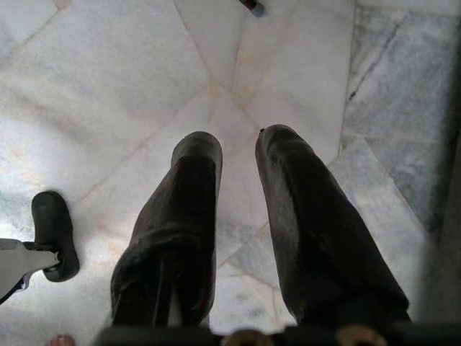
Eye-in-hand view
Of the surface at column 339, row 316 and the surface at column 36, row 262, the surface at column 339, row 316 is higher.
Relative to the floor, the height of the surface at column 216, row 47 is 0 centimeters.
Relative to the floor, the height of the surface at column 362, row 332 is 59 centimeters.
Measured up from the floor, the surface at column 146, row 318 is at 59 centimeters.
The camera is 66 centimeters above the floor.
